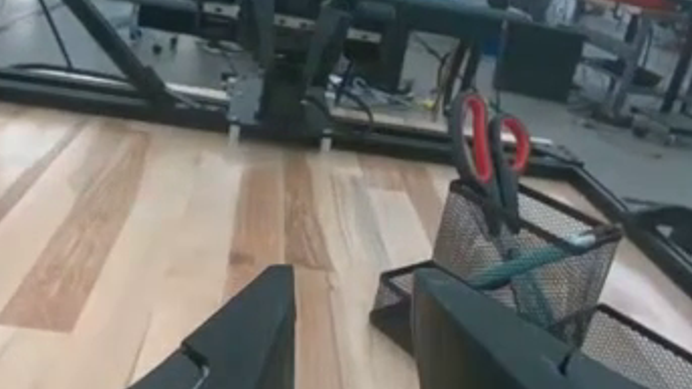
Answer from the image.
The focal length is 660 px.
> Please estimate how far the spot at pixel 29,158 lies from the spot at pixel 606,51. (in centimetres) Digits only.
423.5
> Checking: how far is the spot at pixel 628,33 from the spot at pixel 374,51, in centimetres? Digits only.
393.4
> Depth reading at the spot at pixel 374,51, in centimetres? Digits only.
66.8
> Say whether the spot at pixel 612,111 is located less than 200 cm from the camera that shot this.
No
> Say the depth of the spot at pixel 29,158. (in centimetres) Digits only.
59.2
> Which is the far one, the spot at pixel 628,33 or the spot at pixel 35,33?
spot at pixel 628,33
